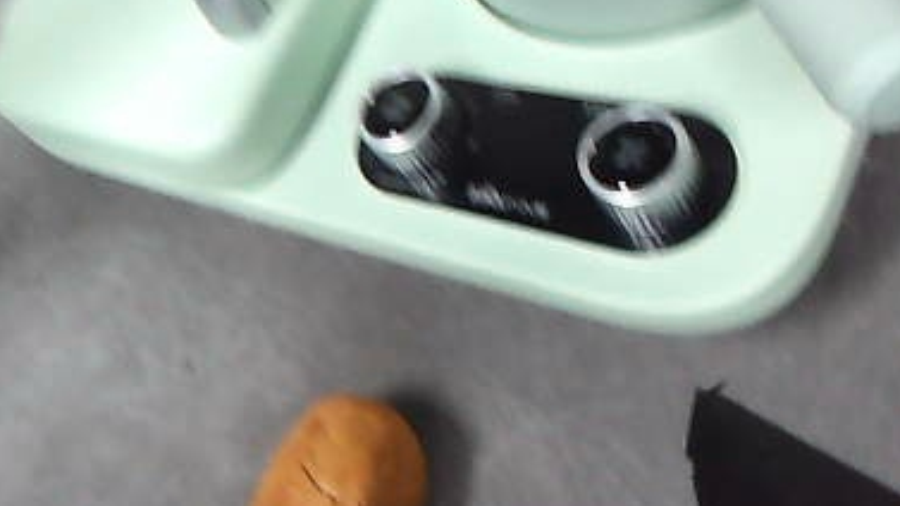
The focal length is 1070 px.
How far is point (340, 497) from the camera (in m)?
0.348
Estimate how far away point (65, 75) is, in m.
0.455
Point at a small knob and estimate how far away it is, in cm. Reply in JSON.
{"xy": [640, 163], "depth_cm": 32.0}
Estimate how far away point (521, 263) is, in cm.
34.6
